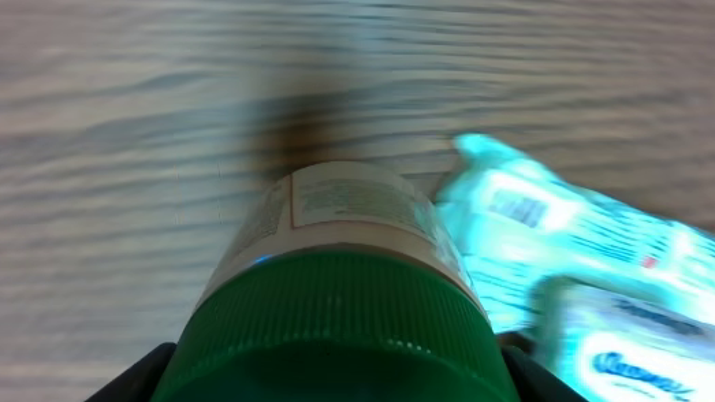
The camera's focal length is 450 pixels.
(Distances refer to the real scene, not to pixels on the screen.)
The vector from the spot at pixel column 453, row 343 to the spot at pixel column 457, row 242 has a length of 0.111 meters.
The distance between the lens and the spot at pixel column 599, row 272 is 0.166 meters.
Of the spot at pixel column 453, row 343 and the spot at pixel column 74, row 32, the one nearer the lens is the spot at pixel column 453, row 343.
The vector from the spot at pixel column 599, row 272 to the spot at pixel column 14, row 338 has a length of 0.235 meters.
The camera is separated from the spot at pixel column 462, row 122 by 0.176 meters.
